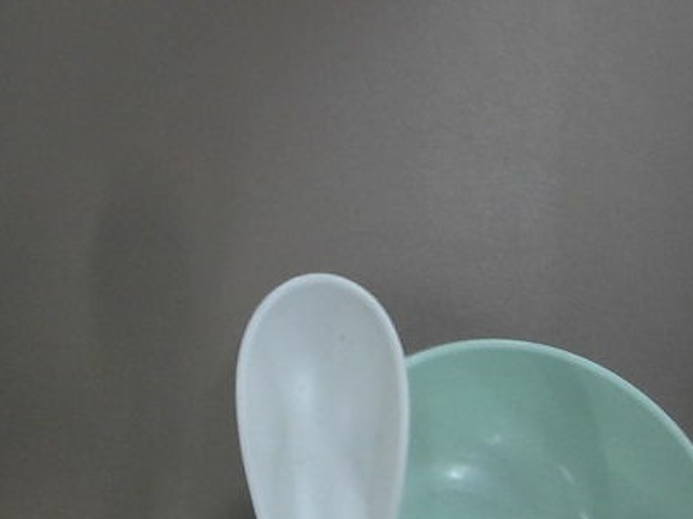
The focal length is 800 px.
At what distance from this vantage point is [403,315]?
29.2 centimetres

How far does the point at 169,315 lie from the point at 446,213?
0.11 meters

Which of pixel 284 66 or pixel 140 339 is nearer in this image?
pixel 140 339

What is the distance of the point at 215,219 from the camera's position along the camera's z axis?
0.29 m

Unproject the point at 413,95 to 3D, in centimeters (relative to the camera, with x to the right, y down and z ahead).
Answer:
(2.6, -6.5, 32.5)

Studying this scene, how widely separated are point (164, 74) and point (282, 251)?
0.08 m

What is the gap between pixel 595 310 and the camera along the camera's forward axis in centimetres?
31.1

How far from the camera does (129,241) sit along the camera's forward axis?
0.913 feet

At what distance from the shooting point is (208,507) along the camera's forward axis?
25.4cm

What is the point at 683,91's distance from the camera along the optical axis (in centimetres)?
35.5

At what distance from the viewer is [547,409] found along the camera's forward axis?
0.25 metres

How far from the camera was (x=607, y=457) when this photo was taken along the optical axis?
24.5 cm

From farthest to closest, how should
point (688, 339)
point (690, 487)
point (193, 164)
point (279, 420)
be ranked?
point (688, 339) → point (193, 164) → point (690, 487) → point (279, 420)

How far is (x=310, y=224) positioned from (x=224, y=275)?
0.125 feet

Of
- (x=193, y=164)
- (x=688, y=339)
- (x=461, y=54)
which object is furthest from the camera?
(x=461, y=54)

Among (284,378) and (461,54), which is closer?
(284,378)

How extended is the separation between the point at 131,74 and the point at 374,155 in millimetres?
97

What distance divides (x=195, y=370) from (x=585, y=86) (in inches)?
7.92

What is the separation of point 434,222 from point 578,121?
81 millimetres

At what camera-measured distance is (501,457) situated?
268mm

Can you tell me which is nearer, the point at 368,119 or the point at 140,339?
the point at 140,339

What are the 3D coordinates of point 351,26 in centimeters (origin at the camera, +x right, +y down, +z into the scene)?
(0.2, -9.4, 32.9)

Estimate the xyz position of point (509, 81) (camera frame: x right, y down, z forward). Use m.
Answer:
(0.066, -0.073, 0.337)
